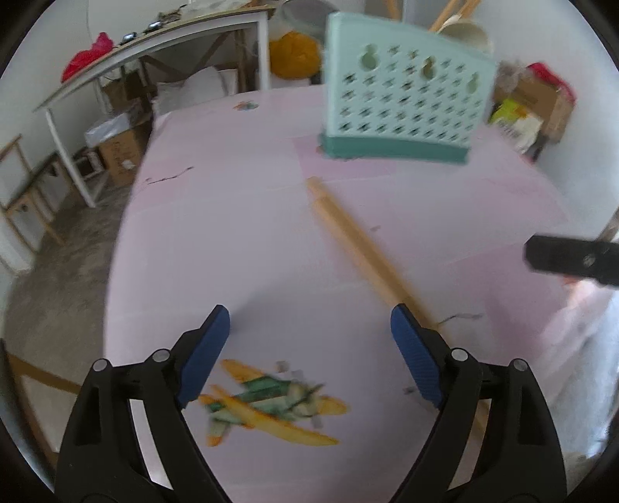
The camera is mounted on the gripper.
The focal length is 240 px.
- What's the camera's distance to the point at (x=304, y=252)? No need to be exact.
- about 0.15 m
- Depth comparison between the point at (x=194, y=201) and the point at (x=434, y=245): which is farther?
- the point at (x=194, y=201)
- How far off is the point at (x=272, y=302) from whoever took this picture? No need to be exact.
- about 0.13 m
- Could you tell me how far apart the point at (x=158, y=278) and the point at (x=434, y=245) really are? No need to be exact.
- about 0.20 m
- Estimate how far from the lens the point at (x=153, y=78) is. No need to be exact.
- about 1.25 m
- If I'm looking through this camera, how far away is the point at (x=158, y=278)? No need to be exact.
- about 0.14 m
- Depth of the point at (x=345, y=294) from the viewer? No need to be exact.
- about 0.13 m
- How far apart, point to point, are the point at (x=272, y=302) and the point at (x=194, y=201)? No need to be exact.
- about 0.12 m
